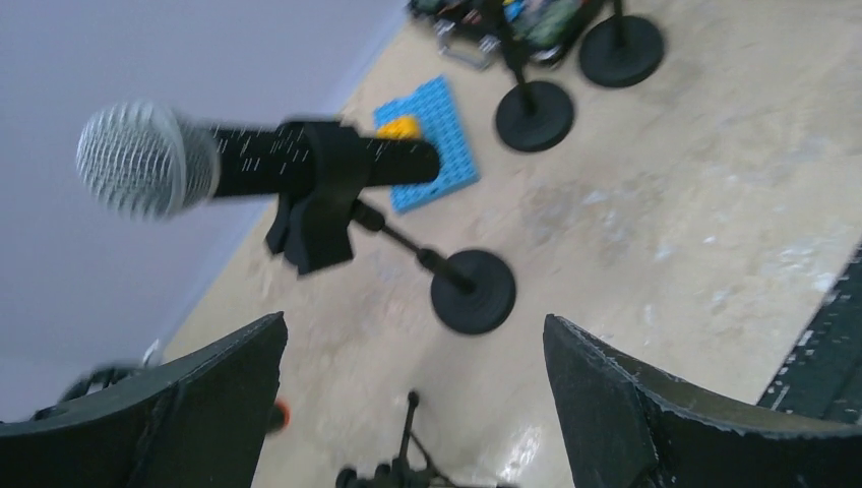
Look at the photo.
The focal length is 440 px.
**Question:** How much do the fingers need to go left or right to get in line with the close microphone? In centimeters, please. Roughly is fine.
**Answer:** left by 11 cm

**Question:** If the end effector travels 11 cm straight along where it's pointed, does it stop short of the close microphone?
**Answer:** no

